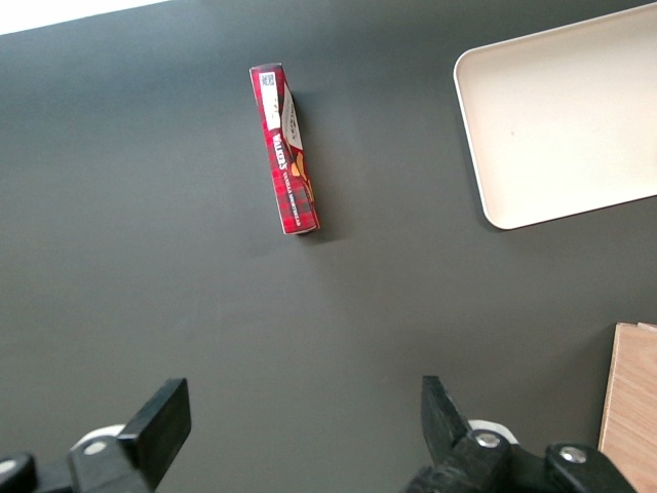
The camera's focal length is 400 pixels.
In three-dimensional space, how far apart are the surface at (602,173) and the surface at (8,264)? Tell me briefly. ~0.907 m
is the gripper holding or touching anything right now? no, the gripper is open and isn't holding anything.
Where along the depth axis is the tray at (493,165), counting from the camera? Tell me briefly. I'd estimate 0.581 m.
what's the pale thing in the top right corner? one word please tray
Estimate the camera's range to the surface at (602,173). Tell me briefly. 0.575 m or so.
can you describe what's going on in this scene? a red plaid snack box sits on a dark grey surface, with part of a cream tray at the top right. there's a light wooden-looking object at the right edge. two black gripper fingers poke in from the bottom, with nothing between them.
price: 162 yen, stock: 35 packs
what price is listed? 162 yen
Could you tell me how far apart the tray at (493,165) and the surface at (399,327) really are? Tell me briefly. Straight line: 0.273 m.
